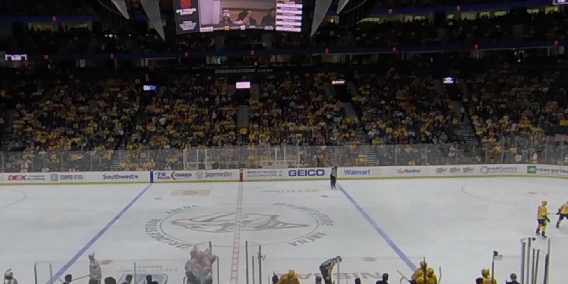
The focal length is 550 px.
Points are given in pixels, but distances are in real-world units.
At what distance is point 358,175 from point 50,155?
47.9 feet

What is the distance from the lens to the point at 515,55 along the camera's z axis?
3699 centimetres

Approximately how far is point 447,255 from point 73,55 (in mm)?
29878

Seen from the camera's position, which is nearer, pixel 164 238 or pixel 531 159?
pixel 164 238

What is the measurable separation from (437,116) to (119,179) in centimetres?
1828

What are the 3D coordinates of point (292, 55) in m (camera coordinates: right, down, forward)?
(0.51, -6.05, 38.56)

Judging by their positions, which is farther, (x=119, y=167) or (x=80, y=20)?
(x=80, y=20)

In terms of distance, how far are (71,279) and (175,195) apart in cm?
1216

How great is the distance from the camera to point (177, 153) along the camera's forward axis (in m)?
25.4

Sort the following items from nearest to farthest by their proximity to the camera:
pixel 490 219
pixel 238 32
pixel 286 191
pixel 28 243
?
pixel 28 243
pixel 490 219
pixel 286 191
pixel 238 32

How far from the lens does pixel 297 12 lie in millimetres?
14038

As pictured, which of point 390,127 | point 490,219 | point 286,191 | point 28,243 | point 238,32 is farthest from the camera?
point 238,32

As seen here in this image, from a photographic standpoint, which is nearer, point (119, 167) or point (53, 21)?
point (119, 167)

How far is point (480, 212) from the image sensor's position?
18643 mm

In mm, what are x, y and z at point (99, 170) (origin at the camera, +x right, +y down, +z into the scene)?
(-8796, 1359, 25416)

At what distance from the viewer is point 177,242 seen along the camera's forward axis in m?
15.0

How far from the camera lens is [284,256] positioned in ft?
44.3

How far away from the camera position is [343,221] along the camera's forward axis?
1758 cm

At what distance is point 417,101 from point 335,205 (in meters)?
16.2

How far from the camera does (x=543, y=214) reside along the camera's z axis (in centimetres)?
1533

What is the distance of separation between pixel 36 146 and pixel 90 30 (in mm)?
12386

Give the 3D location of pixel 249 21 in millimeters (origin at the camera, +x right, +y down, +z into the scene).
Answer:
(-908, -3042, 13839)

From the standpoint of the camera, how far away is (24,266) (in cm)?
1261
